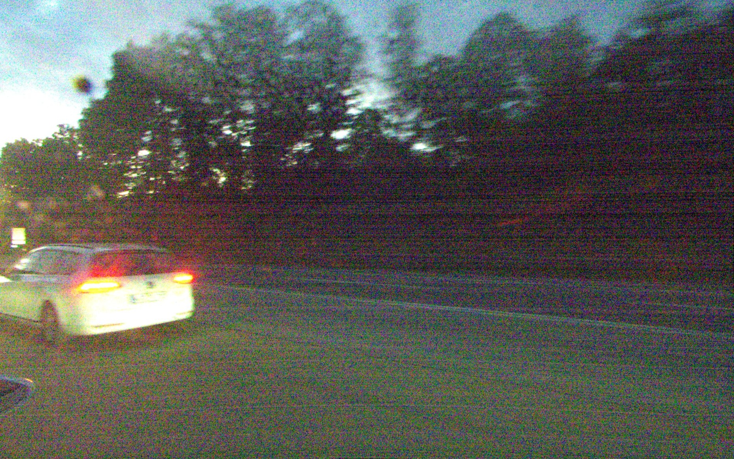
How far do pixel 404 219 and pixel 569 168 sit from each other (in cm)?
1343

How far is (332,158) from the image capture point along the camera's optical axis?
36.5 metres

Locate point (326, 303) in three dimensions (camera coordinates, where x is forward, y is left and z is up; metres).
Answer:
(9.27, 1.02, -1.58)

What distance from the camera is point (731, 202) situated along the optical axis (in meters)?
17.5

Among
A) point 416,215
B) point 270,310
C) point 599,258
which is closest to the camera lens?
point 270,310

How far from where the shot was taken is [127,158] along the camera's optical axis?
51633mm

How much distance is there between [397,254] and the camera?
21.5 meters

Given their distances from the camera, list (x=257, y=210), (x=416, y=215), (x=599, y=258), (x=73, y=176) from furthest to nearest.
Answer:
(x=73, y=176) > (x=257, y=210) > (x=416, y=215) > (x=599, y=258)

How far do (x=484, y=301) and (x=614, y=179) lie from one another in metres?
16.4

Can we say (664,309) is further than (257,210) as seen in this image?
No

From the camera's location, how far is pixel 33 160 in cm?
7515

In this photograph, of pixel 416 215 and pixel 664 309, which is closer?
pixel 664 309

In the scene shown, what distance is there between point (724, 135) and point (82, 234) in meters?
65.1

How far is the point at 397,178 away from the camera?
36.3 meters

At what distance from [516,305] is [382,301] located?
10.5 feet

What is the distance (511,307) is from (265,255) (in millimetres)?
19654

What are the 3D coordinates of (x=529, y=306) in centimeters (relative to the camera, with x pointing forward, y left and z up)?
(885, -382, -159)

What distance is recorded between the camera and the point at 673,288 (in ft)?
41.2

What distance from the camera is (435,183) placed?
1362 inches

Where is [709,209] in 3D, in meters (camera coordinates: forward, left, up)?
(18.29, -16.68, 1.24)

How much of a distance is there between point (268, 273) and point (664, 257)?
1836 cm

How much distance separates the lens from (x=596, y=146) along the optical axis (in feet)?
81.6
